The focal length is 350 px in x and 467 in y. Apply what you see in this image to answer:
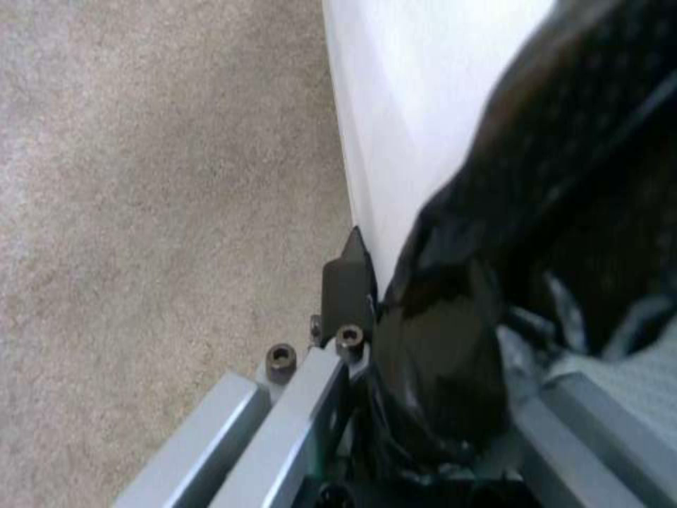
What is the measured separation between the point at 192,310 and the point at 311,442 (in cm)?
24.7

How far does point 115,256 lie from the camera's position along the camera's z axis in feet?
0.89

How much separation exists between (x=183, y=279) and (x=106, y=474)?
132 millimetres

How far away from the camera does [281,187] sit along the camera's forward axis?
310 mm

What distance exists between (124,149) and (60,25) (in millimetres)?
76

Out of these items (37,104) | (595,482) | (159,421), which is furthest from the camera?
(159,421)

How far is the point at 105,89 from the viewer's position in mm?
261

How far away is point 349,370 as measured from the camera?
0.10m

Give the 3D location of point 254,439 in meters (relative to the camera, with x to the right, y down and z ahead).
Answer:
(-0.017, 0.029, 0.071)

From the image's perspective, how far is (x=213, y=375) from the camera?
30.1 centimetres

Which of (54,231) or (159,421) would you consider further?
(159,421)

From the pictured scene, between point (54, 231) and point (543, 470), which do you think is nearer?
point (543, 470)

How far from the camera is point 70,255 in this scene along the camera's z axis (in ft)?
0.86

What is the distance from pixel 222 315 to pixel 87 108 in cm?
15.8

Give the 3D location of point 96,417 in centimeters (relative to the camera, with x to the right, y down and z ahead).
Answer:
(-19.3, 9.8, 27.2)

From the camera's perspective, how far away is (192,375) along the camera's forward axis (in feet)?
0.97

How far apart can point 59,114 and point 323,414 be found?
288 mm

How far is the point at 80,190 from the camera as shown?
260 millimetres

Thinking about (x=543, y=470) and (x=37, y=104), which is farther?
(x=37, y=104)

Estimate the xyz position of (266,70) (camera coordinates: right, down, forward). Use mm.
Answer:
(-62, -120, 299)

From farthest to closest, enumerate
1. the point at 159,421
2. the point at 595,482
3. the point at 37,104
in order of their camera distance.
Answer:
the point at 159,421
the point at 37,104
the point at 595,482

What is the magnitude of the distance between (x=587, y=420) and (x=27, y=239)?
336 mm

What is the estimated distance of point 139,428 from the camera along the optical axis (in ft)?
0.93
